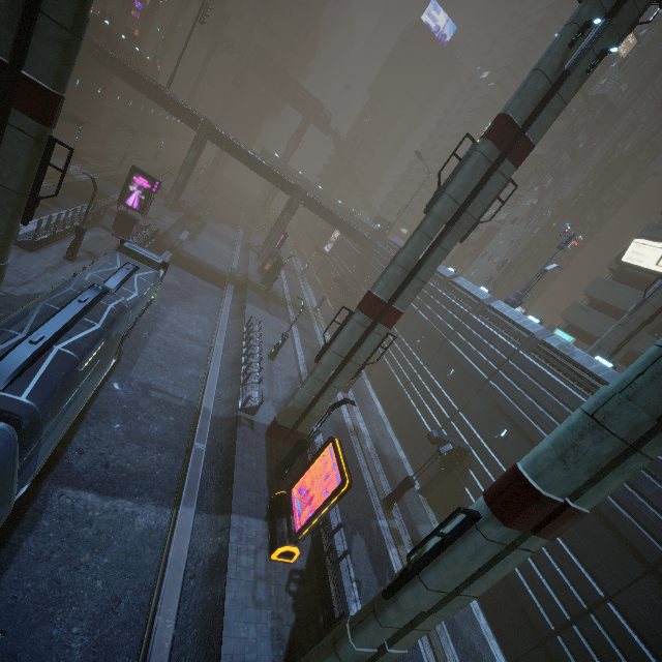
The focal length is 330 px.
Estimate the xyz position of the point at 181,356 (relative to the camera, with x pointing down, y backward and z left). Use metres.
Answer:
(1.70, -22.20, 10.03)

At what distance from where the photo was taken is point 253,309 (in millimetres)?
33031

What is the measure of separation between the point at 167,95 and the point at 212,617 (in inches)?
1857

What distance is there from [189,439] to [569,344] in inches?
913

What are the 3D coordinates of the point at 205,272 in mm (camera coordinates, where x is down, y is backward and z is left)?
(-6428, -36406, 13823)

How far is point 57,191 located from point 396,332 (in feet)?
95.9

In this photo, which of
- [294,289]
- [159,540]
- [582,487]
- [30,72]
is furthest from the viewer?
[294,289]

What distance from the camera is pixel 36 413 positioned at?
10.1m

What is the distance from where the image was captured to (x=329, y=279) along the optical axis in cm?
5975

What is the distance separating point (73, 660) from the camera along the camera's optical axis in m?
8.97

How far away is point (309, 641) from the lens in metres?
11.7

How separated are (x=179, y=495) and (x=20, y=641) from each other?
19.1 ft

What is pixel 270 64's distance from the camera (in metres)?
75.5

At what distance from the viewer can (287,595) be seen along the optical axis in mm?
12539

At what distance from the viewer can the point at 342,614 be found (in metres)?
11.9

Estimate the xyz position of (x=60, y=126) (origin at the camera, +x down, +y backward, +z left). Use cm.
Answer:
(-2324, -3766, 3077)

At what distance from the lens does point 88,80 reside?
1505 inches

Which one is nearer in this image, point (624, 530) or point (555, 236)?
point (624, 530)

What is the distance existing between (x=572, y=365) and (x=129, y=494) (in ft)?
78.4

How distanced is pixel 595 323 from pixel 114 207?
47.7 m

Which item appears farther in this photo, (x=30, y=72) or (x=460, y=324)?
(x=460, y=324)

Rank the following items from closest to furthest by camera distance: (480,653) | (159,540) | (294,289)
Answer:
1. (159,540)
2. (480,653)
3. (294,289)

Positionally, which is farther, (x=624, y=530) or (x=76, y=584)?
(x=624, y=530)
